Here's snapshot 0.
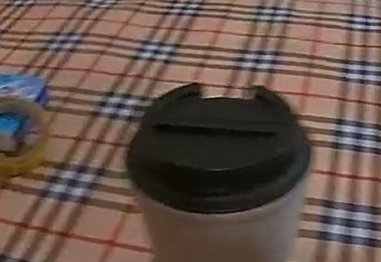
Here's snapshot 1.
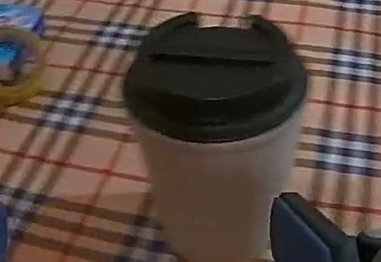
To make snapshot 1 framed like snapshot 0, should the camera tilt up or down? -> up
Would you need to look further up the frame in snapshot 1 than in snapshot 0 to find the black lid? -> yes
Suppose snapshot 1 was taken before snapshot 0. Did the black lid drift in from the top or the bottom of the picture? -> the top
